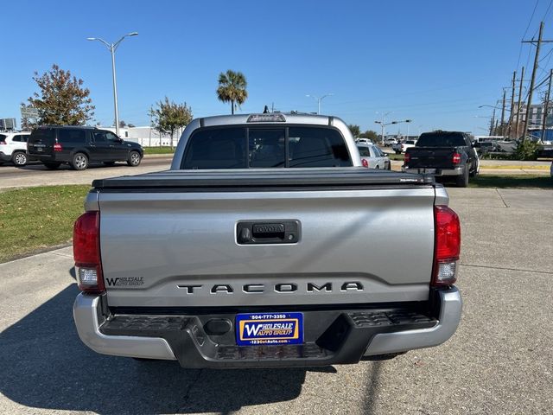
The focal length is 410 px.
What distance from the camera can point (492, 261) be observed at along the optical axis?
5.76 meters

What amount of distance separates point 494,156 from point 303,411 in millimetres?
36609

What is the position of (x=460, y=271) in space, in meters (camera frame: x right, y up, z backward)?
(2.38, -0.82, -5.31)

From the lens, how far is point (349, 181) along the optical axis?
220 cm

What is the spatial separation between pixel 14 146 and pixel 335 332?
2492cm

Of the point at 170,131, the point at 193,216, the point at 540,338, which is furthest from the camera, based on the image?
the point at 170,131

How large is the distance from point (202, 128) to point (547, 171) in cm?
2222

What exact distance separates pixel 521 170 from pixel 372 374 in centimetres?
2259

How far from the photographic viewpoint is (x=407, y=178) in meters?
2.23

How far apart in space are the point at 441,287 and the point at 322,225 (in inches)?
31.0

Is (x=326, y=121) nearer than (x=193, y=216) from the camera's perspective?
No

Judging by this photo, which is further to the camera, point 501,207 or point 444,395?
point 501,207

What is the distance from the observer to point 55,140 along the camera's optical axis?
62.4 ft

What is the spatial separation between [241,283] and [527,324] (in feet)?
9.84

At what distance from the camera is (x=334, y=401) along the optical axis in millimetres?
2709

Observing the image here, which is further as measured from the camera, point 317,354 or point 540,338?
point 540,338

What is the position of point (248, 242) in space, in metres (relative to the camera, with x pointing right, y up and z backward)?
(-0.15, -0.19, -2.21)

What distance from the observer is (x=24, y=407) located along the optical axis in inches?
105

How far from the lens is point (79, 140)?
65.3 feet

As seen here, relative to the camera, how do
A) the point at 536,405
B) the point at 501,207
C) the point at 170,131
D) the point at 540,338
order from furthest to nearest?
1. the point at 170,131
2. the point at 501,207
3. the point at 540,338
4. the point at 536,405

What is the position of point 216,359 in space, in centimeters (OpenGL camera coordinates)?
(-32, -82, -221)

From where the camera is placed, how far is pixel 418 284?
7.56 feet

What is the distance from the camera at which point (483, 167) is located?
24.5m
